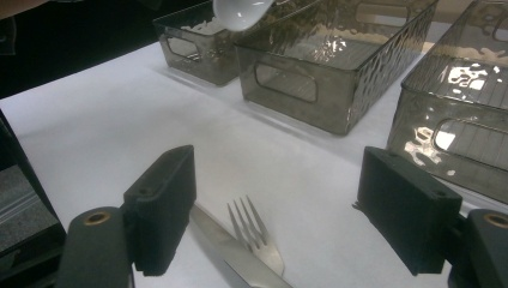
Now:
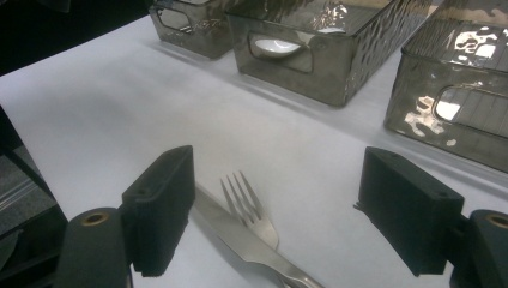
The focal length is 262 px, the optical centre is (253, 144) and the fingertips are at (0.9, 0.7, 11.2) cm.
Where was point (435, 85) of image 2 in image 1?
[433, 118]
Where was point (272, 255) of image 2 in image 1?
[277, 281]
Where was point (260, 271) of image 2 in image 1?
out of view
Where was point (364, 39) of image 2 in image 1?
[366, 72]
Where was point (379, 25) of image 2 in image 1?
[378, 60]
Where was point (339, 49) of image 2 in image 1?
[342, 81]
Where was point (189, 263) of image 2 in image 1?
out of view
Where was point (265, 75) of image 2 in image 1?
[270, 102]
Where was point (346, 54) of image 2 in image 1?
[349, 86]
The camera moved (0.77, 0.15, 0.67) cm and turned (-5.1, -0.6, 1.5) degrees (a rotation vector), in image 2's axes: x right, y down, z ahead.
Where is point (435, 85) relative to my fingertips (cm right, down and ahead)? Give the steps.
Same point in image 1: (433, 118)
Lens distortion: small
With the camera's turn undone = (433, 118) rotated by (5.1, 0.6, -1.5) degrees = (439, 89)
Shift in x = 439 − 435 = 4 px, too small to triangulate
Depth by eye ≈ 18.5 cm
Right of the camera ≈ 13.0 cm
Down from the camera ≈ -4.2 cm
Offset = (right, down, depth) − fingertips = (13.0, -4.2, 18.5) − (0.9, 0.7, 11.2) = (12.1, -4.9, 7.3) cm
Between the fingers? no
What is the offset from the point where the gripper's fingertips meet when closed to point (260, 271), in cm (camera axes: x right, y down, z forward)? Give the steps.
Same point in image 1: out of view, so can't triangulate
Depth by eye ≈ 17.0 cm
Right of the camera ≈ 0.5 cm
Down from the camera ≈ 8.4 cm
Offset = (right, down, depth) − fingertips = (0.5, 8.4, 17.0) − (0.9, 0.7, 11.2) = (-0.4, 7.7, 5.8) cm
Between the fingers? no
